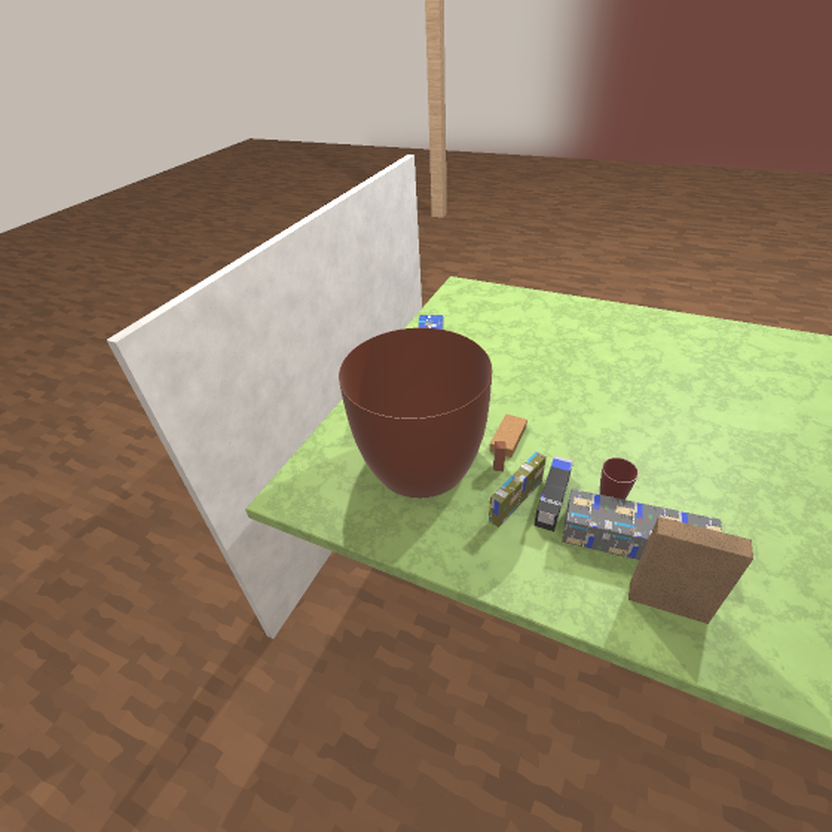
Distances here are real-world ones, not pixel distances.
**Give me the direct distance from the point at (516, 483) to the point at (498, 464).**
Around 4.0 inches

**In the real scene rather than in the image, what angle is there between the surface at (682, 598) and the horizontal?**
Around 90 degrees

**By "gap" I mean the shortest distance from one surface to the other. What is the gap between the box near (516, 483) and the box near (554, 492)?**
Around 0.4 inches

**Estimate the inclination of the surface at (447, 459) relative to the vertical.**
Around 7 degrees

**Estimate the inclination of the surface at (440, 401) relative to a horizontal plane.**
Around 76 degrees

